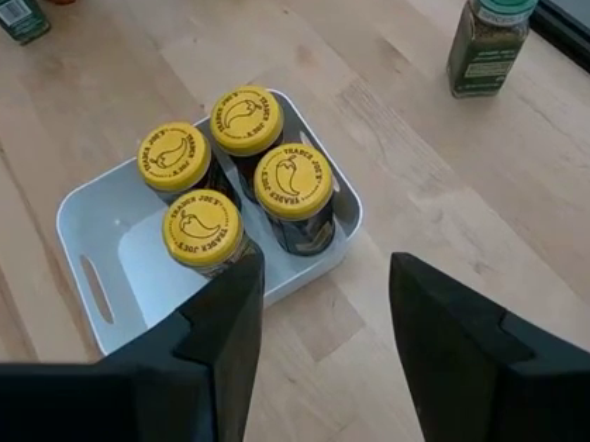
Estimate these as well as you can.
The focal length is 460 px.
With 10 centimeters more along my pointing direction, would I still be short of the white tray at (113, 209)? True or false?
true

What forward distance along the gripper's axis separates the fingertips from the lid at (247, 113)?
approx. 20.9 centimeters

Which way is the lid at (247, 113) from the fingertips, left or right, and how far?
left 3.5 centimeters

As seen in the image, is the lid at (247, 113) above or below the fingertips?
above

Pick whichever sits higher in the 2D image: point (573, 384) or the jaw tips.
the jaw tips

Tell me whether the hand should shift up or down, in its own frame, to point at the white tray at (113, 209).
down

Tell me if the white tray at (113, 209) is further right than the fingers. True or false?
false

